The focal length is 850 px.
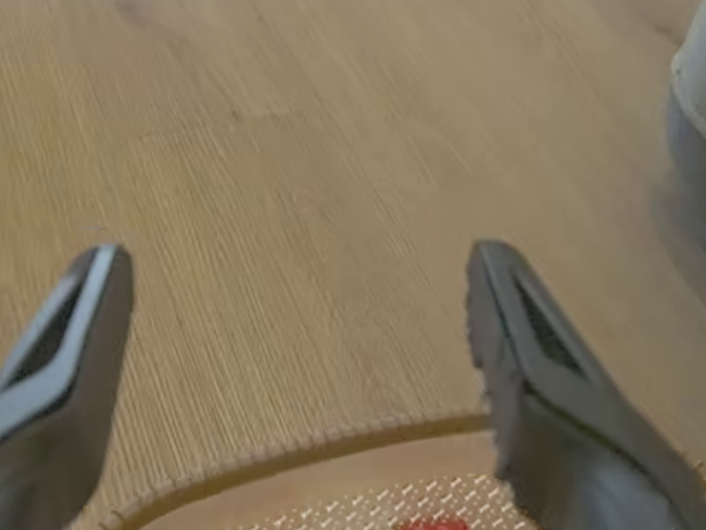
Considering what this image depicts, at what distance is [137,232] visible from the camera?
60.5 cm

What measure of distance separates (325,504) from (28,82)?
448mm

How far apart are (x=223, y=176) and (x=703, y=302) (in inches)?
15.03

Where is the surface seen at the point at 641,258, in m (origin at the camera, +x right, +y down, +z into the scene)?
(0.227, -0.007, 0.683)

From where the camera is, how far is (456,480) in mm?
423

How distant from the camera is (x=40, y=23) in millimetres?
713

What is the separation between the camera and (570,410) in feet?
0.27

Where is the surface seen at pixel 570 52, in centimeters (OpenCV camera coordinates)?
(21.5, -21.2, 83.3)

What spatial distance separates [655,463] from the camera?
7.6 cm

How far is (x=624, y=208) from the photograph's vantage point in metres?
0.71

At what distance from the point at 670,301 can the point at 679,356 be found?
49 mm

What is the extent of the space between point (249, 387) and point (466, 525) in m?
0.17

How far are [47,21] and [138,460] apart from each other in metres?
0.41

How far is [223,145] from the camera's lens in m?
0.67

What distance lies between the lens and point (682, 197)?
0.73 meters

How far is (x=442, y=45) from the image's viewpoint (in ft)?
2.63

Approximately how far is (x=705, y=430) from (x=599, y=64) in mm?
388

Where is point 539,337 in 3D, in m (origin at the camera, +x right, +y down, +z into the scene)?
(0.020, 0.007, 0.092)
